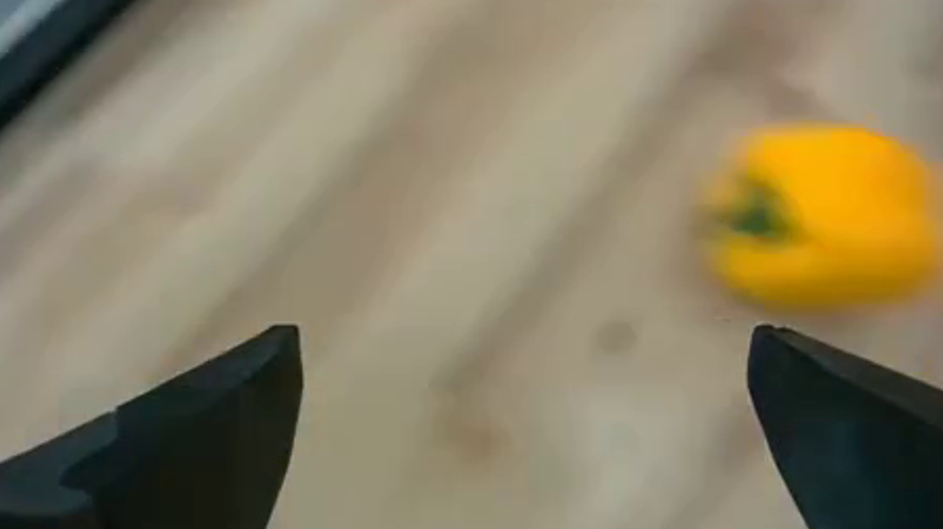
Which way should I jog the tool to line it up with the yellow pepper, left or right? Horizontally, the yellow pepper is offset from the gripper to the right.
Would moving the gripper 270 mm in its pointing direction leave it still before the yellow pepper? Answer yes or no. No
